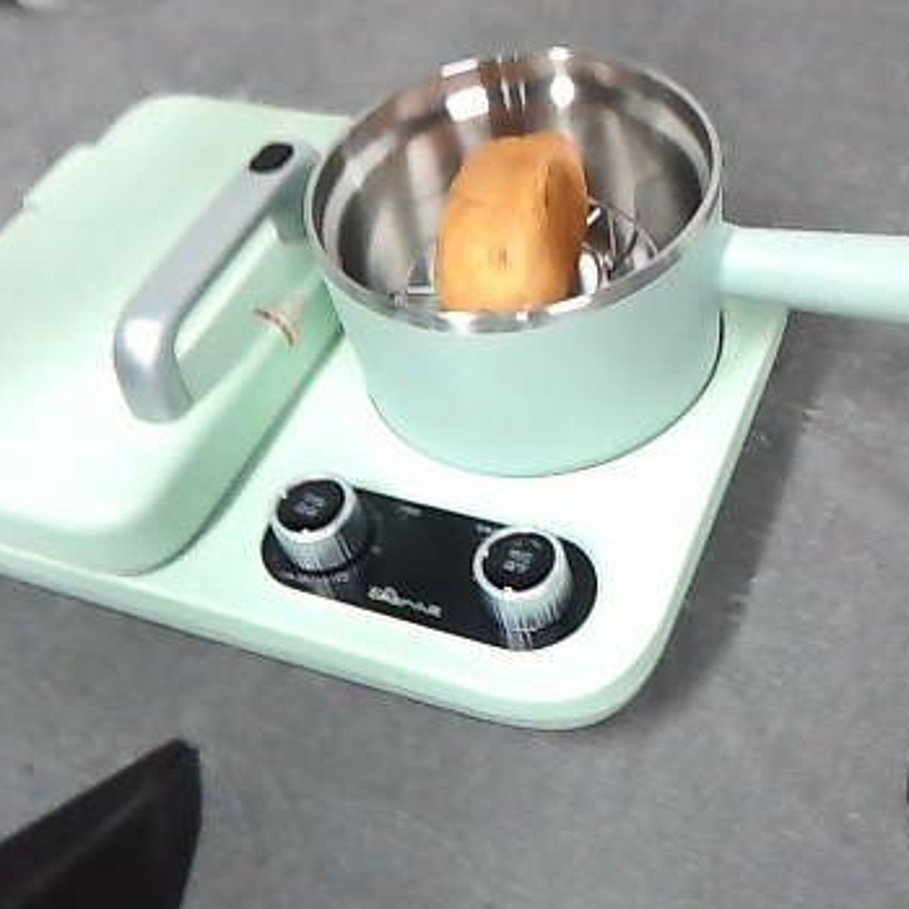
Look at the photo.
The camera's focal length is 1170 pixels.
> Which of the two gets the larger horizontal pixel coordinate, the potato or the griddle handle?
the potato
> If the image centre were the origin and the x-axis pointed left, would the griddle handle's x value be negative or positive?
positive
